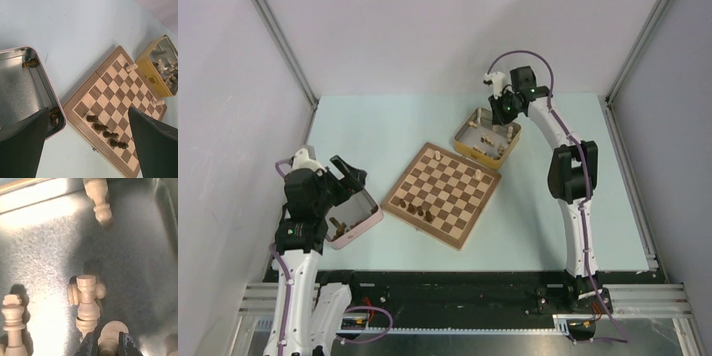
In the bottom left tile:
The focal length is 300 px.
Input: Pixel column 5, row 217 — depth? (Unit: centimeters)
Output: 23.7 cm from the camera.
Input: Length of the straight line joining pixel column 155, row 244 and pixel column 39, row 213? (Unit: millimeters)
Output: roughly 90 mm
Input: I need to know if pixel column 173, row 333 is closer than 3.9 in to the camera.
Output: no
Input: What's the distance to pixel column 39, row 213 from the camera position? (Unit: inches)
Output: 9.2 in.
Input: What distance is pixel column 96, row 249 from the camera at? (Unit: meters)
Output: 0.229 m, roughly.
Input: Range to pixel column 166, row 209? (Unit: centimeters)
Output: I'd estimate 22.1 cm.
